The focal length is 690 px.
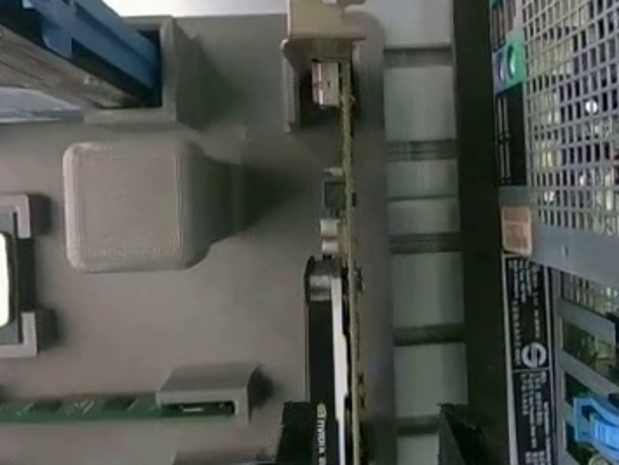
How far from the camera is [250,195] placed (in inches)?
11.36

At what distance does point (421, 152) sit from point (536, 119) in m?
0.073

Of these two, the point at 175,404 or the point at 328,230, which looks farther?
the point at 175,404

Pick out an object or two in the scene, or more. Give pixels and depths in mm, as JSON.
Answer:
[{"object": "tray", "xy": [143, 307], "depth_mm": 293}, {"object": "gpu", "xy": [340, 328], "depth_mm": 215}]

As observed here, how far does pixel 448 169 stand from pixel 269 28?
0.317ft

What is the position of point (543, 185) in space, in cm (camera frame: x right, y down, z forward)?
(7.7, -1.6, 22.3)

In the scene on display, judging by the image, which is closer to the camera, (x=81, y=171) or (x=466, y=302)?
(x=81, y=171)

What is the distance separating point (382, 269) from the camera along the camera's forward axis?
11.46 inches

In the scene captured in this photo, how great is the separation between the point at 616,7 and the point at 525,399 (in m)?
0.175

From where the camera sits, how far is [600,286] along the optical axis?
0.182 m

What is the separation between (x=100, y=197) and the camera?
0.150 m

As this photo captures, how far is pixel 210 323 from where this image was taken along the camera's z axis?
11.52 inches

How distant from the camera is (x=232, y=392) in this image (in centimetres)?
26.9

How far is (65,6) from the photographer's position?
0.534ft

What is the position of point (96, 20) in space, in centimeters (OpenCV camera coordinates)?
(-5.8, -5.8, 18.9)

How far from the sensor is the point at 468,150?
0.277m

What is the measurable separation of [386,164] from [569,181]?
104 mm

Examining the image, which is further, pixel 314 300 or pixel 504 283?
pixel 504 283
